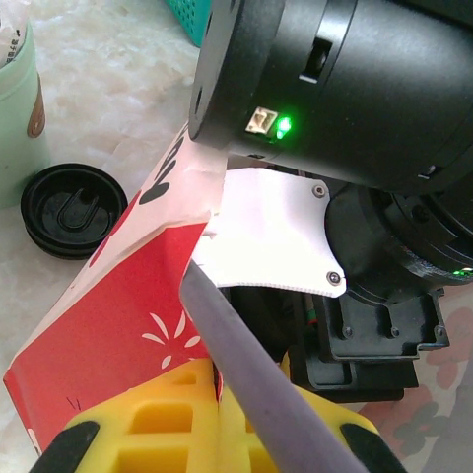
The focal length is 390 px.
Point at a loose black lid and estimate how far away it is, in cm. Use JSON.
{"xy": [73, 209], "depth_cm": 35.7}
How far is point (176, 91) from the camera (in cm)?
47.3
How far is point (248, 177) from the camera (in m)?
0.162
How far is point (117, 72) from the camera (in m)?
0.456
